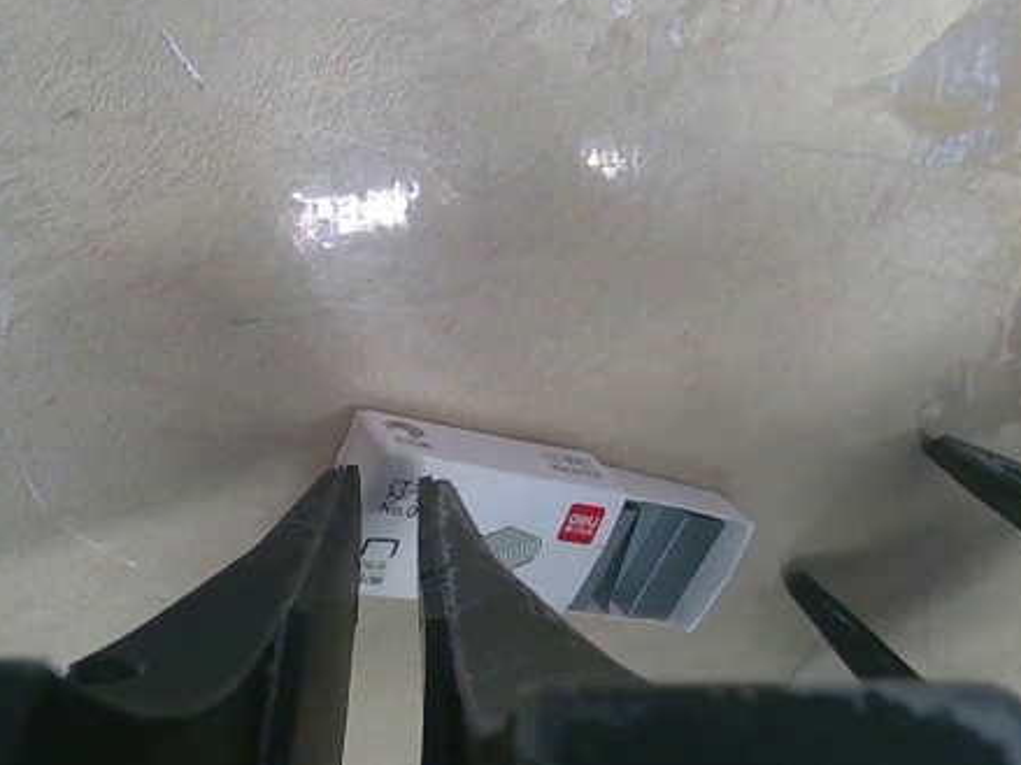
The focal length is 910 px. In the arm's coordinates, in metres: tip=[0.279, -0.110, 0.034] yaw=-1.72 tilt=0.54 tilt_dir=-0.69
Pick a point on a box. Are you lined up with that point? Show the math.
Box: at (605, 542)
Going straight down, the gripper lands at: (371, 459)
Gap right in the image ≈ 0.046 m
Gap up in the image ≈ -0.025 m
Image right, in the arm's axes = (cos(yaw), sin(yaw)) = (cos(-1.72), sin(-1.72)) = (-0.149, -0.989)
Image up, in the arm's axes = (-sin(yaw), cos(yaw)) = (0.989, -0.149)
Move = gap right · image right + gap up · image up = 0.046 · (-0.149, -0.989) + (-0.025) · (0.989, -0.149) = (-0.032, -0.042) m
Target = tip + move = (0.279, -0.110) + (-0.032, -0.042) = (0.247, -0.152) m
Length of the move = √((-0.032)² + (-0.042)²) = 0.053 m
Lined up (within 0.02 m)? 0.053 ≥ 0.02, so no
